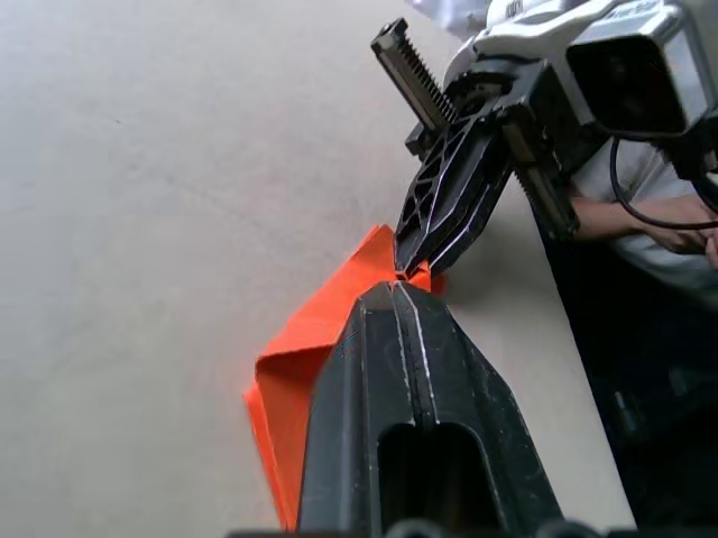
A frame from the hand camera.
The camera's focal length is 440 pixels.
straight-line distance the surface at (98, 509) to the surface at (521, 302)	19.0 centimetres.
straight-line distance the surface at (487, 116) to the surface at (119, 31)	16.9 centimetres.
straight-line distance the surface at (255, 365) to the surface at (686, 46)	16.5 centimetres.
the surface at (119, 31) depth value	19.9 centimetres.
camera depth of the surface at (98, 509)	8.7 centimetres.
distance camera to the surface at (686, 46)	13.9 centimetres.
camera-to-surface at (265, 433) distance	11.2 centimetres.
